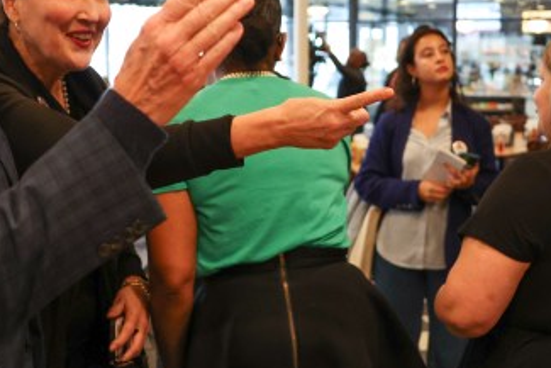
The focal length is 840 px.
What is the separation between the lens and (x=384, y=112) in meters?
3.48

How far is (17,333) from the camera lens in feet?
3.38

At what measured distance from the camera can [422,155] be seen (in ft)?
10.5

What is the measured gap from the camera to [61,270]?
0.78 m

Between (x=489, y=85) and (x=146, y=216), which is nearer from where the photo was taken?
(x=146, y=216)

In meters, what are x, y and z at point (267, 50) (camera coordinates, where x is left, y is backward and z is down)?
(0.02, -1.74, -0.28)

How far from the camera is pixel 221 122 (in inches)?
47.1

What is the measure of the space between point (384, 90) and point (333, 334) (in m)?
0.64

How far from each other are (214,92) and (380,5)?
49.6 ft

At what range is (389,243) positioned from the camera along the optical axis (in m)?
3.13

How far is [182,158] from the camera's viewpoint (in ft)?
3.85

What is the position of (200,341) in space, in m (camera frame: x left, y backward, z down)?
(0.15, -1.68, 0.31)

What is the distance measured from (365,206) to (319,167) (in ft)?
4.99

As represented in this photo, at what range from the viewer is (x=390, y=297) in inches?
124

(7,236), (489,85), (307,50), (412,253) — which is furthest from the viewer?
(489,85)

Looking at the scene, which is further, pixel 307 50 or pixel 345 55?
pixel 345 55

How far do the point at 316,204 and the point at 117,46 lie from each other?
1389 centimetres

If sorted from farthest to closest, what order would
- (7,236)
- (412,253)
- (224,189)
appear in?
(412,253)
(224,189)
(7,236)

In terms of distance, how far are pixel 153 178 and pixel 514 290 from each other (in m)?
0.86

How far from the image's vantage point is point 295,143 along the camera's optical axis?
3.86ft

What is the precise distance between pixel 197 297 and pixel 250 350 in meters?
0.16

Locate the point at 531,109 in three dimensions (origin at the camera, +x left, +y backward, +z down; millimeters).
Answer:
(-4528, -15487, -1345)

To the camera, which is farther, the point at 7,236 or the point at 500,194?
the point at 500,194
